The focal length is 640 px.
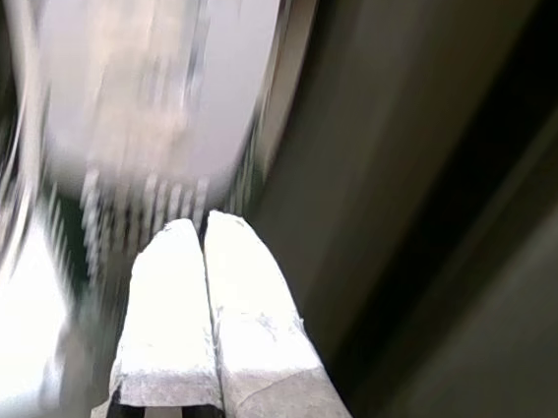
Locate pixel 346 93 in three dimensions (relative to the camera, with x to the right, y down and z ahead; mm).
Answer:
(21, -38, 226)

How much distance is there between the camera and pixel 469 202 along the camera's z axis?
0.26 metres

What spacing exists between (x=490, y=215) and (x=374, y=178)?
0.143 feet

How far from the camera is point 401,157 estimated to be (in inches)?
9.94

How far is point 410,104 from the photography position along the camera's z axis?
9.30 inches

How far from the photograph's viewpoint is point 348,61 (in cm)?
21.5

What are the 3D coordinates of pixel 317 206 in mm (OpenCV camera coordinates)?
(14, -1, 264)

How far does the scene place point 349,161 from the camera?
251 millimetres

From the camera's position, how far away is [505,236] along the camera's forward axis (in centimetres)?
25.7

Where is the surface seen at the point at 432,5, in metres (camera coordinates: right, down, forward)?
(0.044, -0.061, 0.211)

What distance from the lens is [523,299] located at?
0.890ft

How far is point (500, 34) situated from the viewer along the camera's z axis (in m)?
0.22

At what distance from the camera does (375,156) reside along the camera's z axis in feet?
0.82
